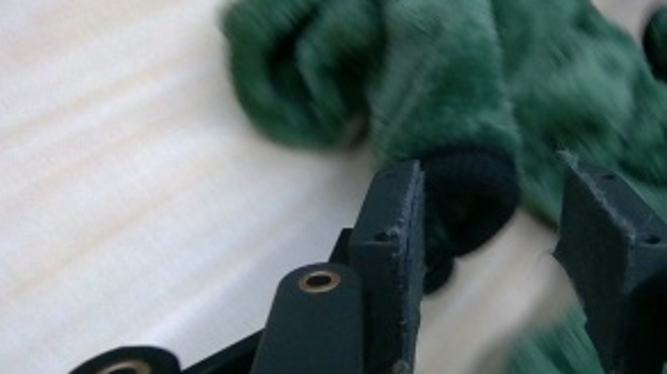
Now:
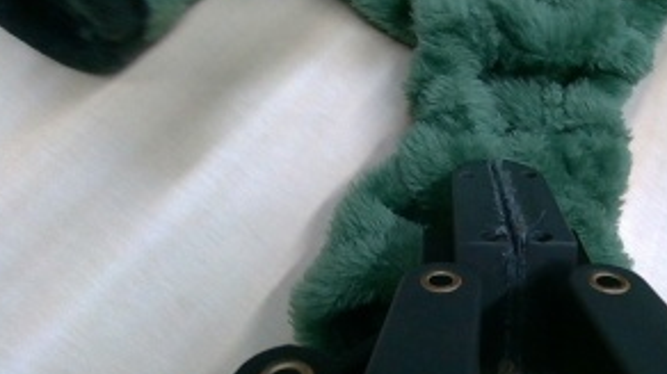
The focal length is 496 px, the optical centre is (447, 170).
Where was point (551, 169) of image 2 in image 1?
out of view
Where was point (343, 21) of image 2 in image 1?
hidden
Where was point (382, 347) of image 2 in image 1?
on the gripper
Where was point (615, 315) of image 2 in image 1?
on the gripper
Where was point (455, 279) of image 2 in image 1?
on the gripper
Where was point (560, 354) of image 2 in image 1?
on the gripper
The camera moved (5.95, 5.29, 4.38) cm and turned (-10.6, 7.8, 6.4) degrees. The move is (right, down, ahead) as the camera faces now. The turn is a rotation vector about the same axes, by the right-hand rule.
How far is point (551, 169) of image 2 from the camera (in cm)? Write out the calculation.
Match in image 1: out of view, so can't triangulate
Depth by eye ≈ 10.2 cm
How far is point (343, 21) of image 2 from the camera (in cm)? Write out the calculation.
Match in image 1: hidden, so can't triangulate
Depth by eye ≈ 13.5 cm
